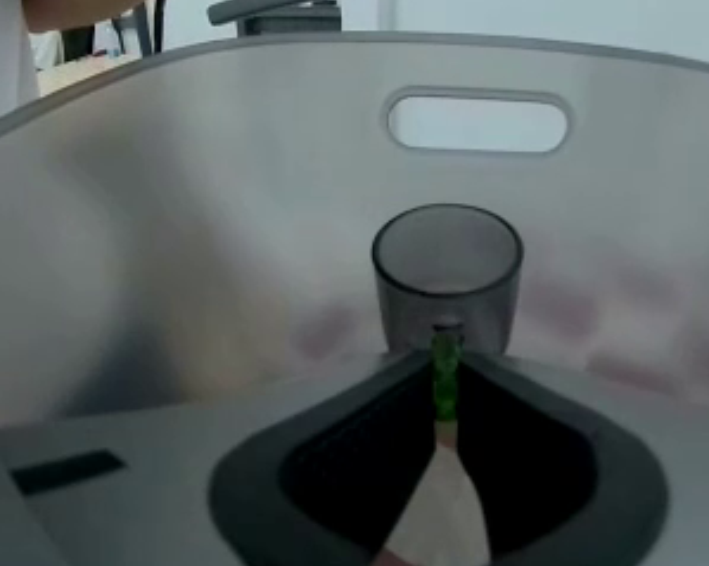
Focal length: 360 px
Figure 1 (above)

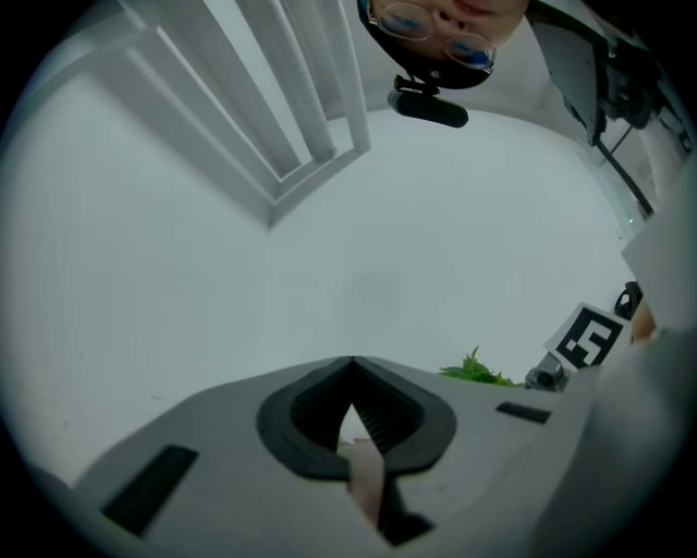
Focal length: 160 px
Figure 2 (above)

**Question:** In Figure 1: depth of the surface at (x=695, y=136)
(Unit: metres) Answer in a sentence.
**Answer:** It's 0.098 metres away.

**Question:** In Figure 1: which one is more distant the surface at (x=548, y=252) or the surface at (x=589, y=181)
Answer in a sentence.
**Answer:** The surface at (x=548, y=252) lies farther out.

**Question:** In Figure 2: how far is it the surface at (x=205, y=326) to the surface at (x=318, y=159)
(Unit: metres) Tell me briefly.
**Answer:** Around 0.927 metres.

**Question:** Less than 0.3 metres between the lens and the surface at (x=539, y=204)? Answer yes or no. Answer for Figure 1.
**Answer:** yes

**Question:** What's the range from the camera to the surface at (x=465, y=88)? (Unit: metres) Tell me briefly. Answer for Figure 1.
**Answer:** Approximately 0.120 metres.

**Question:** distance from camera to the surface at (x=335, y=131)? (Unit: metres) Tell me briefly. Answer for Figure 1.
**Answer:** 0.149 metres, roughly.

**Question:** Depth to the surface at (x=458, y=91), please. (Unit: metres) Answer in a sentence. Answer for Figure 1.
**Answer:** It's roughly 0.122 metres from the lens.

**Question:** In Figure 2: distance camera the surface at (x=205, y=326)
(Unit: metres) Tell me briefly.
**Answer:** Estimated at 0.368 metres.

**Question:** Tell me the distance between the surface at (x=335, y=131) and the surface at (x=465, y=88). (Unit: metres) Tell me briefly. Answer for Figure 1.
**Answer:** 0.060 metres or so.

